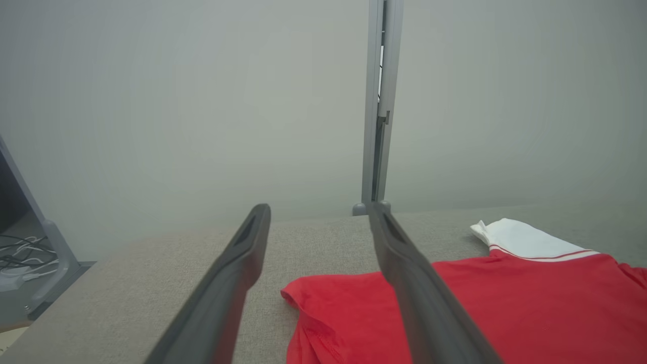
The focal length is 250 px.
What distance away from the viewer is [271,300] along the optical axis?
0.904 feet

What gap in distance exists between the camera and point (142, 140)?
635 mm

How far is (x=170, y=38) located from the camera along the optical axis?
1.766 ft

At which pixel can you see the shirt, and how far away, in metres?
[505, 309], 0.245 metres

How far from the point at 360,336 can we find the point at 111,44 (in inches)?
30.34

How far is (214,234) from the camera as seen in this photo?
1.368 ft

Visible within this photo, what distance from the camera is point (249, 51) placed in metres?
0.56

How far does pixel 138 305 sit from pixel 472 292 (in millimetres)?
382

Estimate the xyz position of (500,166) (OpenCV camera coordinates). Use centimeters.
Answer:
(50.9, -7.5, 70.5)

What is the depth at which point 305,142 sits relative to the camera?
2.145 feet

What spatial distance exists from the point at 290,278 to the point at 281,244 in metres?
0.08

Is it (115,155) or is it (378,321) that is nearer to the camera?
(378,321)

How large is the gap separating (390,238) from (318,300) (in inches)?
8.12

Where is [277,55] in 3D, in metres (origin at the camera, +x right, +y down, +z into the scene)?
(-0.108, -0.315, 0.563)

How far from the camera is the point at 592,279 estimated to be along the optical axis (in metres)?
0.27

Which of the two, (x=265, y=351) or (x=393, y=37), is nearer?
(x=265, y=351)

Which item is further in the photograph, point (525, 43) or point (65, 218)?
point (65, 218)

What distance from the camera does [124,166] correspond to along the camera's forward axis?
2.179ft
